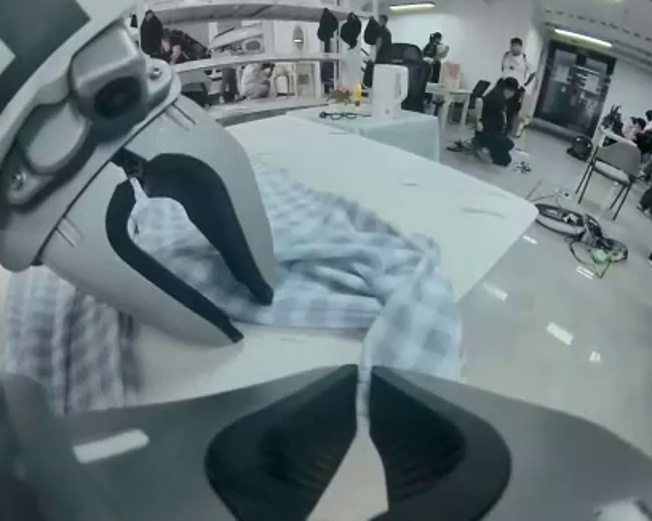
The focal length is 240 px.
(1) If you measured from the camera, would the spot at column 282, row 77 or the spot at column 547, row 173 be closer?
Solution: spot at column 547, row 173
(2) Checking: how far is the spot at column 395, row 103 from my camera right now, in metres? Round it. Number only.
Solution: 1.0
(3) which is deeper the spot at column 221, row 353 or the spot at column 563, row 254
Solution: spot at column 563, row 254
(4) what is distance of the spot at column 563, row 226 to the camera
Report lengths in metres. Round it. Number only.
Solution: 1.2
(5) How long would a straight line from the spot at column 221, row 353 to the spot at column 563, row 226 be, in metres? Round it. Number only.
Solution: 2.1
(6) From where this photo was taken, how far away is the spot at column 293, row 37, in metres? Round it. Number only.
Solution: 3.8
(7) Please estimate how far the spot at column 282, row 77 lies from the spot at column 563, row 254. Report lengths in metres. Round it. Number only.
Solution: 5.6
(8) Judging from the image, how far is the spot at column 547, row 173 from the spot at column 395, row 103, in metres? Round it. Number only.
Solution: 2.8
